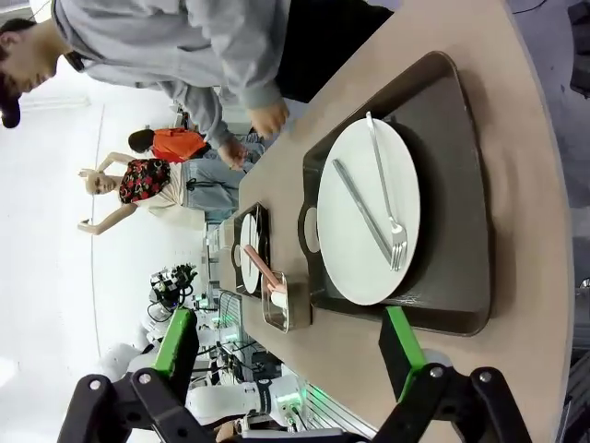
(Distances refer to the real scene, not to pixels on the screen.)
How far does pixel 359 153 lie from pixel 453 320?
0.268m

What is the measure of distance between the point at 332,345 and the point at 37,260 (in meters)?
4.928

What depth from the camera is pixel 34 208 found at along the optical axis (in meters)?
3.770

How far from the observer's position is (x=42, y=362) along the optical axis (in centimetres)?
362.6

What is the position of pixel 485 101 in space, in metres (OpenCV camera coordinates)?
(0.186, -0.124, 0.277)

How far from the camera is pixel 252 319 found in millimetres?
1123

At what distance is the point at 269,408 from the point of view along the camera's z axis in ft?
3.371

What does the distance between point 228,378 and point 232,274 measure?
0.873m

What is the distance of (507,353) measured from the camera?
0.251 metres

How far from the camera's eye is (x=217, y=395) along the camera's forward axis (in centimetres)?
97.8

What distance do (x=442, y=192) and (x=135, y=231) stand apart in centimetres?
472.0

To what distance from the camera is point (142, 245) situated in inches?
173.37

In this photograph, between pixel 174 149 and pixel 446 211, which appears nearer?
pixel 446 211

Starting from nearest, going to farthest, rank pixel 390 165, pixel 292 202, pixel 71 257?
pixel 390 165 < pixel 292 202 < pixel 71 257

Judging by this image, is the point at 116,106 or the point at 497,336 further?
the point at 116,106

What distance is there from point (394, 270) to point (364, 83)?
29.3 centimetres

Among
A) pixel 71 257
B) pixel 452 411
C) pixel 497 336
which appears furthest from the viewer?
pixel 71 257

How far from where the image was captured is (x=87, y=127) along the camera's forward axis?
4146mm

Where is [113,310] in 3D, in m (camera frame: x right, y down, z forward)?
(-2.591, 1.191, 4.169)

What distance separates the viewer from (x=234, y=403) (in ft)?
3.233

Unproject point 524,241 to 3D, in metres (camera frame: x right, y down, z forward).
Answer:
(0.199, 0.013, 0.246)

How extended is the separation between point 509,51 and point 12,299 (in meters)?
5.560

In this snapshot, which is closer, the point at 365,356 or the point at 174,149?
the point at 365,356
